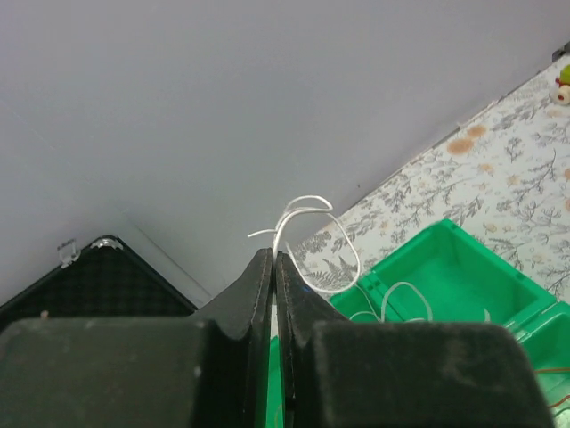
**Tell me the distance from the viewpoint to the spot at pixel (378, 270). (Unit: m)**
~0.462 meters

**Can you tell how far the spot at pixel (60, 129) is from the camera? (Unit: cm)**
~41.0 centimeters

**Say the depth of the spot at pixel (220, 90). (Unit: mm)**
~451 millimeters

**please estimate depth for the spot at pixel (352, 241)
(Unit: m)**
~0.568 meters

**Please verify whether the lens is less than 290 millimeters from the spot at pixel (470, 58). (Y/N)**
N

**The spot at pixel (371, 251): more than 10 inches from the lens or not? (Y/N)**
Y

